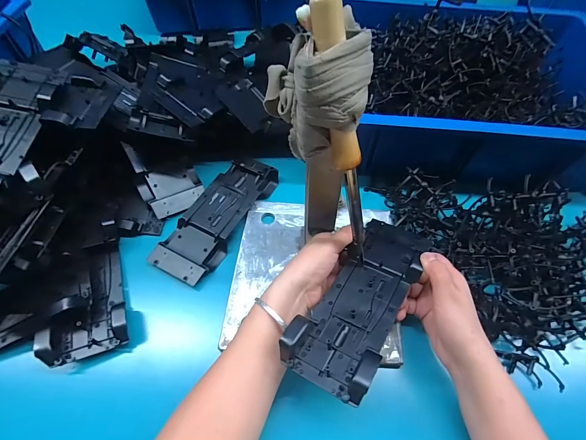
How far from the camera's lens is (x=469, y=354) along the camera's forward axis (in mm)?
259

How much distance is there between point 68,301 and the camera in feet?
1.08

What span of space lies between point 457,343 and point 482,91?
14.79 inches

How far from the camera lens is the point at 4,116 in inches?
14.02

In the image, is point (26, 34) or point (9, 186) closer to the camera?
point (9, 186)

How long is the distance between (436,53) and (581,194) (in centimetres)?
29.2

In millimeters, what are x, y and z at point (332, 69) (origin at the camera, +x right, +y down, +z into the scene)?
(25, -93, 197)

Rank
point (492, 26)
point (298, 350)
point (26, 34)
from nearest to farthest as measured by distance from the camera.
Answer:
point (298, 350) < point (492, 26) < point (26, 34)

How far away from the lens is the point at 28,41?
0.51 metres

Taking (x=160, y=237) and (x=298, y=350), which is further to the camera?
(x=160, y=237)

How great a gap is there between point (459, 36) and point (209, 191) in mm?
393

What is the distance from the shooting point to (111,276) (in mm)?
381

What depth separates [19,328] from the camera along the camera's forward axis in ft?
1.12

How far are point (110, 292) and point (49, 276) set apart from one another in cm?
6.1

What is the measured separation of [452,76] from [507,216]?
0.21m

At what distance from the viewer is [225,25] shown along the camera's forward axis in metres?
0.64

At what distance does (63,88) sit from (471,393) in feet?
1.73

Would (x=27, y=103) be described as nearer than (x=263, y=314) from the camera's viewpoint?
No

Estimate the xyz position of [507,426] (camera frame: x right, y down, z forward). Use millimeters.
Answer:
(173, 166, 241)

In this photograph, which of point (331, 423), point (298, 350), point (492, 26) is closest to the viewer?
point (298, 350)

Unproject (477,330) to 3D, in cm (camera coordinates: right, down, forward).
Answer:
(16.0, 9.5, 26.2)

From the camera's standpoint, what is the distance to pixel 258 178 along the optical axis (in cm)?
43.6

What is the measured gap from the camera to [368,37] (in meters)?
0.21
